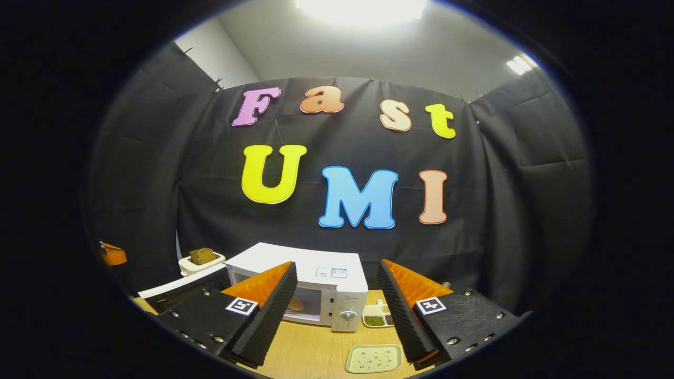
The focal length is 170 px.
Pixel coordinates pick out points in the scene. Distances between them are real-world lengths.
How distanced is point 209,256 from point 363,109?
101.9cm

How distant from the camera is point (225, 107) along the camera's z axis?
733 mm

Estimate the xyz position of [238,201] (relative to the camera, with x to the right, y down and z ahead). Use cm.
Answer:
(-45.3, 4.6, 67.6)

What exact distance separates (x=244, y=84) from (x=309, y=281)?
1.269 m

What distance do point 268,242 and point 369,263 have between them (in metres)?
0.459

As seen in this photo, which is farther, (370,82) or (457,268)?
(370,82)

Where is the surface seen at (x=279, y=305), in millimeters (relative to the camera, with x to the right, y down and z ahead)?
(-40, 87, 86)

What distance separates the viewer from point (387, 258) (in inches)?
26.96

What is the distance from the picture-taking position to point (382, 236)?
27.54 inches

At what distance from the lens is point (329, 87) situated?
0.776 meters

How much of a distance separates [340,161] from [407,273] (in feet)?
2.156

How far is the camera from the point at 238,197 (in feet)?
2.225

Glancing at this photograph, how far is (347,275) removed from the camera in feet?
1.375

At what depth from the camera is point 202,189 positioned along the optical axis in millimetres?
665

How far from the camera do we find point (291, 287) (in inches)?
4.72

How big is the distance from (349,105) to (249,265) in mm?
892

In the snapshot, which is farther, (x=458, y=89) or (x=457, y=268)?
(x=458, y=89)

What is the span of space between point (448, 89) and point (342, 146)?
41.38 inches

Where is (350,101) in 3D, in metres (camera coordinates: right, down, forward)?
(0.069, -0.545, 0.770)

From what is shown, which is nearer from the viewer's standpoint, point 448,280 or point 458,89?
point 448,280

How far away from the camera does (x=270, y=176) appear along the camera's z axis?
70.0 centimetres
